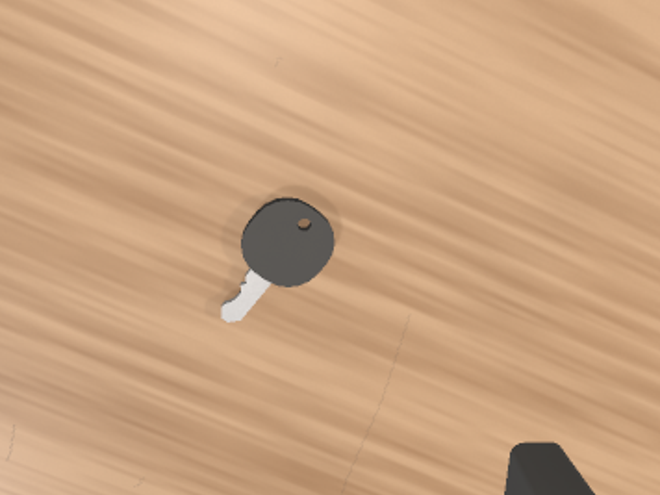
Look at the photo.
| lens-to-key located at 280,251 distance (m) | 0.262 |
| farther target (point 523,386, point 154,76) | point 523,386 |
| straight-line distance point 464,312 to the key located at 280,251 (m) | 0.062 |
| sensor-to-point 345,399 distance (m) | 0.287 |
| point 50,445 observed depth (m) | 0.283 |
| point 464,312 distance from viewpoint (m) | 0.280 |
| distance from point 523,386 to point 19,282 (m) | 0.164 |
